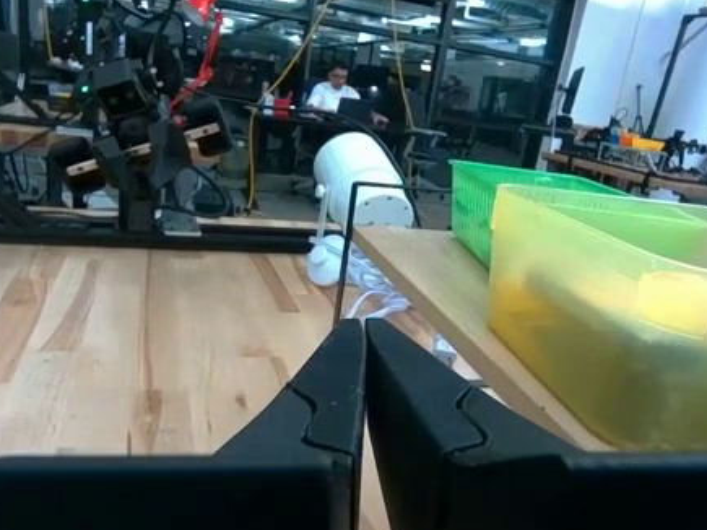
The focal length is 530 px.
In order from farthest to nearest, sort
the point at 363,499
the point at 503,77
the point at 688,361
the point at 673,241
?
the point at 503,77
the point at 363,499
the point at 673,241
the point at 688,361

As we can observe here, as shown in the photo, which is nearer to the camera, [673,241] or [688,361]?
[688,361]

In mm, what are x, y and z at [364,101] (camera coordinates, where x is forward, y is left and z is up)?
(3931, -79, 1209)

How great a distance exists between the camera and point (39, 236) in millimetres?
666

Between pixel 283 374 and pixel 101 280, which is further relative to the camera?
pixel 101 280

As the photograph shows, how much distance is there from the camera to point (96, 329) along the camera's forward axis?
1.589 feet

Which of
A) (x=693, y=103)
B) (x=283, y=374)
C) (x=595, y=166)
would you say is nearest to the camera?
(x=283, y=374)

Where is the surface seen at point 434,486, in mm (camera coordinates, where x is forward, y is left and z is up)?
(67, -10, -28)

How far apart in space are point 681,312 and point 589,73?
14.535 ft

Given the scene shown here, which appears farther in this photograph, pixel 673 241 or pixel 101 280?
pixel 101 280

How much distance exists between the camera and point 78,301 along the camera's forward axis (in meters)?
0.533

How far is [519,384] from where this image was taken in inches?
8.55

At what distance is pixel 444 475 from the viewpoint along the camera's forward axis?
0.208ft

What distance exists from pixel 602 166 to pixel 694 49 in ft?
4.016

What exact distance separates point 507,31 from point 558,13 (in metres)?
0.402

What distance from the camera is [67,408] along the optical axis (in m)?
0.372

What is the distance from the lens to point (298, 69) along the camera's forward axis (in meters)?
3.729

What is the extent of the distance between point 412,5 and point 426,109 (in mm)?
745

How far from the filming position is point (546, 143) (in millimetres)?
3758

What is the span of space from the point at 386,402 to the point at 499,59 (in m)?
4.491

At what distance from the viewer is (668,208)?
0.294 meters

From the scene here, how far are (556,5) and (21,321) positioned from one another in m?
4.528

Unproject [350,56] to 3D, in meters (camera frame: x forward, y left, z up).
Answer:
(3.828, 0.028, 1.511)
